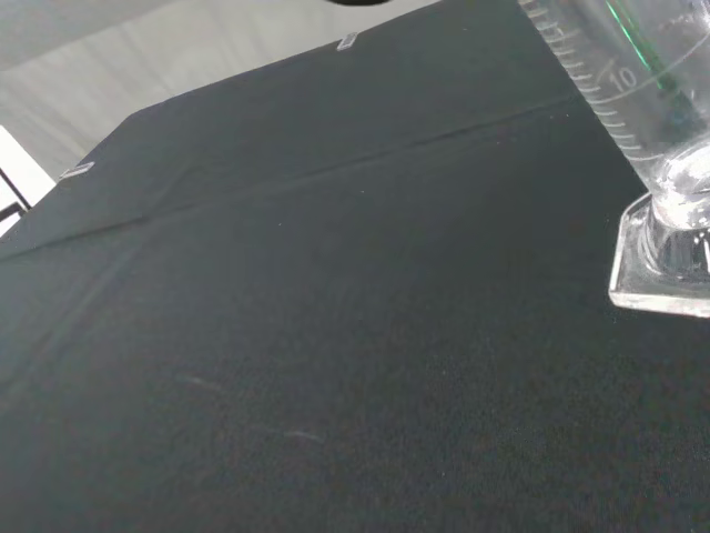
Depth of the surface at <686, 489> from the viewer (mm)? 215mm.
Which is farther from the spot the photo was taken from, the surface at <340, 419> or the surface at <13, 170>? The surface at <13, 170>.
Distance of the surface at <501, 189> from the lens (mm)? 397mm.
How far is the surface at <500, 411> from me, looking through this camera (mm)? 269mm.
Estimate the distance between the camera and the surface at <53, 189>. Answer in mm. 802mm.
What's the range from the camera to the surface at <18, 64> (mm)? 2044mm.
